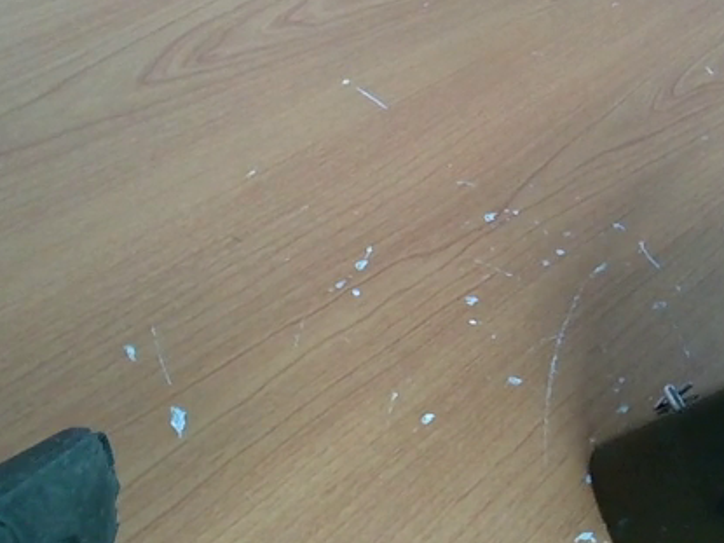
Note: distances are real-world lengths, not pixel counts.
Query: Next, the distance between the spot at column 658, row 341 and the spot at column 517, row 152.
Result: 5.4 inches
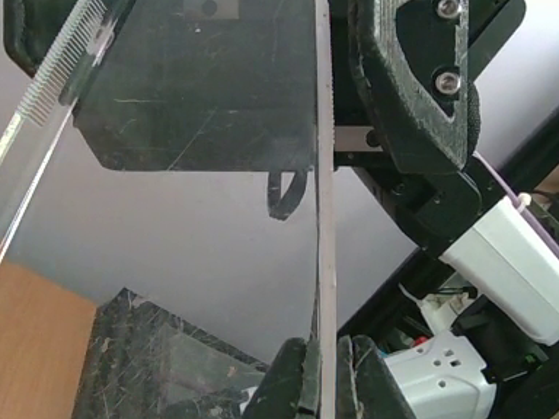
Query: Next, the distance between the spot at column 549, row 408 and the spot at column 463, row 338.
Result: 3.5 inches
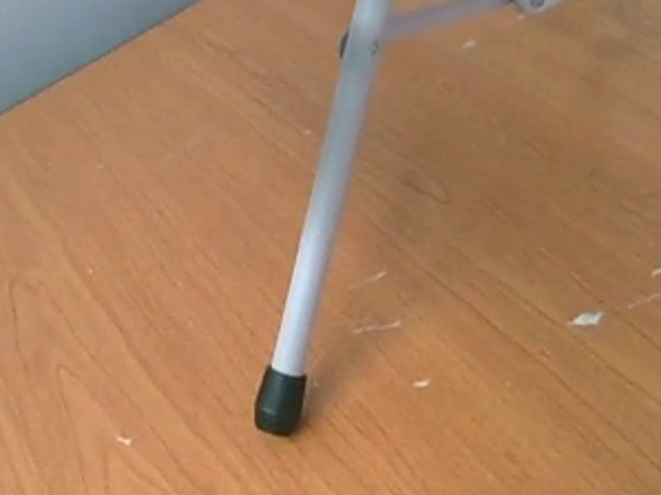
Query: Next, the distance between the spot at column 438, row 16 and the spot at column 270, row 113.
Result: 6.1 inches
